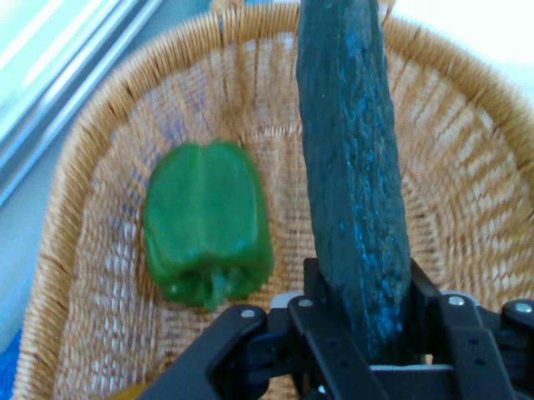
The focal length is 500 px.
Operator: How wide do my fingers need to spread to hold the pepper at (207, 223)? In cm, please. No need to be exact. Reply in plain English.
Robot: The true width of the pepper at (207, 223) is 6 cm.
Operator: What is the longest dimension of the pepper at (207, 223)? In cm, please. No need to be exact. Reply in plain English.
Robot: Physically, the pepper at (207, 223) is about 9 cm in length.
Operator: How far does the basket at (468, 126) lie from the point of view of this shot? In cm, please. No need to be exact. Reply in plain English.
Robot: The basket at (468, 126) appears at a camera distance of 31 cm.
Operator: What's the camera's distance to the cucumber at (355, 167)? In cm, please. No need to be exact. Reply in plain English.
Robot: The scene depth at the cucumber at (355, 167) is 14 cm.
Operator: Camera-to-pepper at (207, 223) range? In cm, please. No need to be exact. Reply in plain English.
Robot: The range from the camera to the pepper at (207, 223) is 25 cm.
